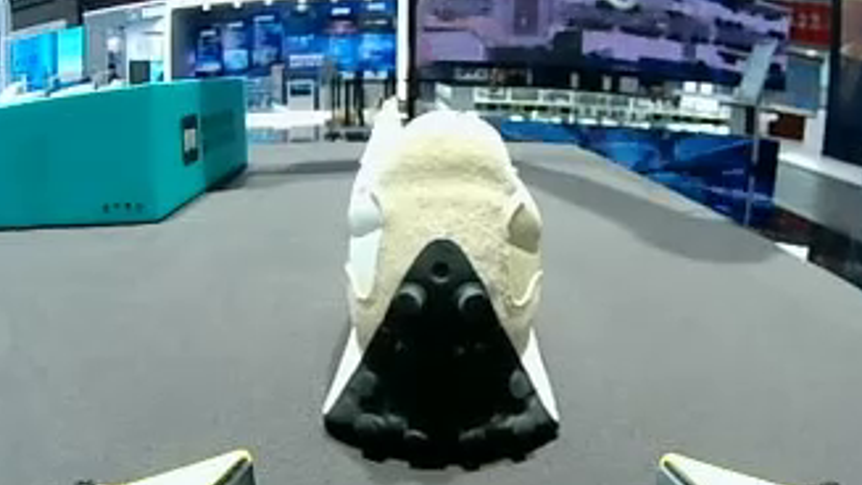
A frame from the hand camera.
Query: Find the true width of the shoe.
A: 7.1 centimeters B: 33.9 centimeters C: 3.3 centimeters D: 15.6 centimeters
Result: A: 7.1 centimeters
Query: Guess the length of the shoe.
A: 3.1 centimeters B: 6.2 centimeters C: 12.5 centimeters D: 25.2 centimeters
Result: C: 12.5 centimeters
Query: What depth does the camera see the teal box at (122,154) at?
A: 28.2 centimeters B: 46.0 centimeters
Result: B: 46.0 centimeters
